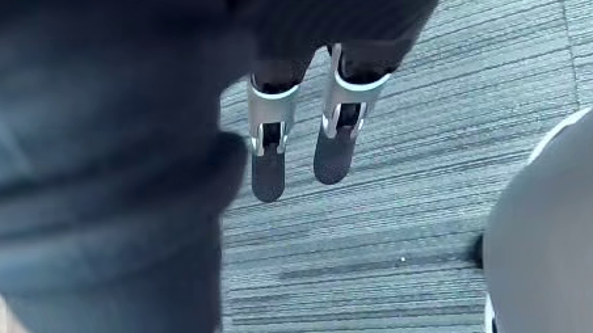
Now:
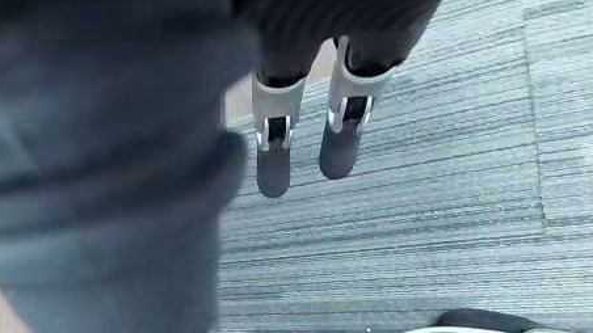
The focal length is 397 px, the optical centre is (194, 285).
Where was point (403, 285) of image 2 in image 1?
[437, 208]
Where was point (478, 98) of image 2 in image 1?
[506, 6]
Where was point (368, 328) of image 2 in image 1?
[402, 257]
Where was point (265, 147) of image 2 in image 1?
on the gripper
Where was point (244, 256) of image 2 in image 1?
hidden
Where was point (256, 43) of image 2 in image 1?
on the gripper
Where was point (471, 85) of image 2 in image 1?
out of view
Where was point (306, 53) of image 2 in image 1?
on the gripper
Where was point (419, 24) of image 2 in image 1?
on the gripper
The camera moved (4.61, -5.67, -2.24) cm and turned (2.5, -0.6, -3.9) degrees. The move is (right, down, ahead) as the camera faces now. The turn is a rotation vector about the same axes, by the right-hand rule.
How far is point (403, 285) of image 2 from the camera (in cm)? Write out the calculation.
Match in image 1: (437, 208)
Lens distortion: small
Without the rotation = (437, 208) rotated by (-2.5, 0.6, 3.9) degrees = (445, 242)
Disparity in y = 242 - 285 = -43 px
Pixels from centre = 242 - 285 = -43 px
Depth = (focal length * move down - pixels from centre * move ahead) / disparity = (397 * (-5.67) - (-43) * (-2.24)) / (-43) = (-2250.99 - 96.32) / (-43) = -2347.31 / (-43) = 54.6 cm
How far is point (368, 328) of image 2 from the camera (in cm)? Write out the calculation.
Match in image 1: (402, 257)
Lens distortion: small
Without the rotation = (402, 257) rotated by (-2.5, 0.6, 3.9) degrees = (408, 289)
Disparity in x = 408 - 368 = 40 px
Pixels from centre = 408 - 194 = 214 px
Depth = (focal length * move right - pixels from centre * move ahead) / disparity = (397 * 4.61 - 214 * (-2.24)) / 40 = (1830.17 - (-479.36)) / 40 = 2309.53 / 40 = 57.7 cm
